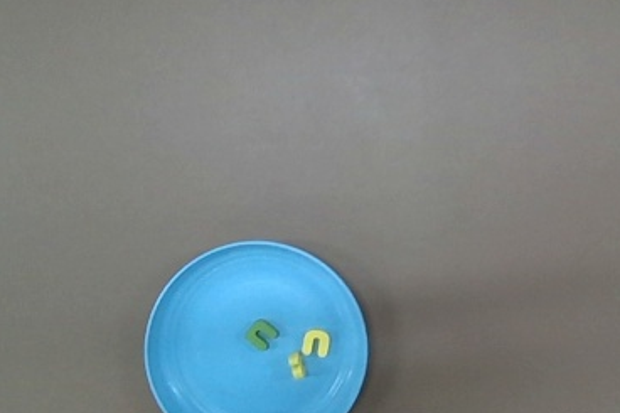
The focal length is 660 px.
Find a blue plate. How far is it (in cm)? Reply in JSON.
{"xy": [233, 396], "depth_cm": 59.9}
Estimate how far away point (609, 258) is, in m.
0.62
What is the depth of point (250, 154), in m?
0.60
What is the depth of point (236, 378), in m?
0.60
